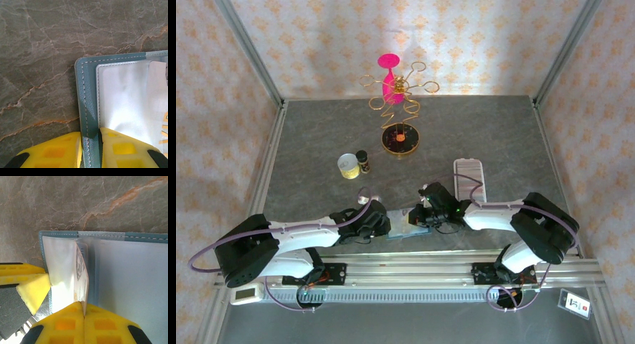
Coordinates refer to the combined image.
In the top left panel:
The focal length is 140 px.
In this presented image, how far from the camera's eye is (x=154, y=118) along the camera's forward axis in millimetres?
107

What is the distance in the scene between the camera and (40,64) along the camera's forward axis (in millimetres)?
79

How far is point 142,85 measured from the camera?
0.100 metres

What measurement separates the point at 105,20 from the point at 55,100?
63 millimetres

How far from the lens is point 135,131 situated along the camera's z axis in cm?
10.2

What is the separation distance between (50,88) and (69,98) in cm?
1.3

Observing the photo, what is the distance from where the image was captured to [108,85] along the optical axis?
0.091m

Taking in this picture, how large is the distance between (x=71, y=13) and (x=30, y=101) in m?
0.057

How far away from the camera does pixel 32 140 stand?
0.265 feet

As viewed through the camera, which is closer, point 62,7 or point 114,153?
point 114,153

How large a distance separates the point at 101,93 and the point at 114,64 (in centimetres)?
2.1

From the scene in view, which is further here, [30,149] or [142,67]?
[142,67]

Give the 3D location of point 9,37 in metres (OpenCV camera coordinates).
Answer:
(-0.038, -0.024, 0.072)

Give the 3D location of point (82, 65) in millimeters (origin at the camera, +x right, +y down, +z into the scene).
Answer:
(-1, -11, 85)

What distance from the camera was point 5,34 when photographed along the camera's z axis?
0.234 ft

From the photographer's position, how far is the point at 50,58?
0.081 m

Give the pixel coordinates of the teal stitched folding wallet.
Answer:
(84,105)
